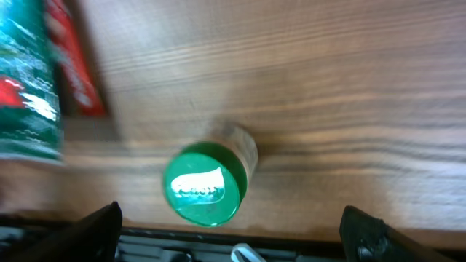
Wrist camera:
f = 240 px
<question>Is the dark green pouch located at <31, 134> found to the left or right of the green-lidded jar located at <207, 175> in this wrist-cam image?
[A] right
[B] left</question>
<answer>[B]</answer>
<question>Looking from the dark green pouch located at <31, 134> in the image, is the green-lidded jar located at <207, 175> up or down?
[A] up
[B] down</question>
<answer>[B]</answer>
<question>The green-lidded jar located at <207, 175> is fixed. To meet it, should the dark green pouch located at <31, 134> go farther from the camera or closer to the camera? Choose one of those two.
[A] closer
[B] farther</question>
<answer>[A]</answer>
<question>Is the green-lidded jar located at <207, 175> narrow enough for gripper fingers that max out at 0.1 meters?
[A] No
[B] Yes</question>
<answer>[B]</answer>
